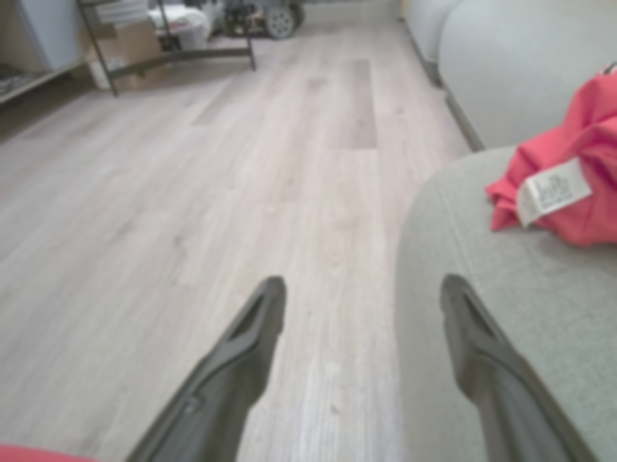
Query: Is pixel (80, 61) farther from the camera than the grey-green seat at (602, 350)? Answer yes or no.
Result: yes
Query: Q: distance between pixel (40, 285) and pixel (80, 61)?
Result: 1.66 m
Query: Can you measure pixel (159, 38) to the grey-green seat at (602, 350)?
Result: 2.77 m
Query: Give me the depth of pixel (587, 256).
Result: 0.25 m
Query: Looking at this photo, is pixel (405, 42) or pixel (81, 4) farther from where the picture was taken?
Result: pixel (405, 42)
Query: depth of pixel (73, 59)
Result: 2.08 m
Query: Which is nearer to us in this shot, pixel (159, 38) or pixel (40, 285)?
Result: pixel (40, 285)
